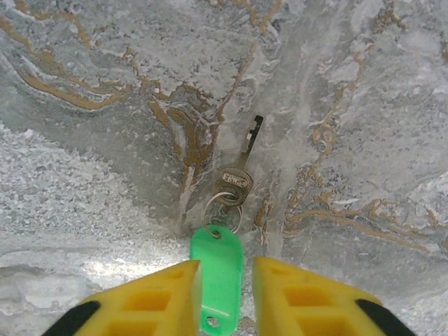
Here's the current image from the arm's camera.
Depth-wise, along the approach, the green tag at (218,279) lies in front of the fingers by 7 mm.
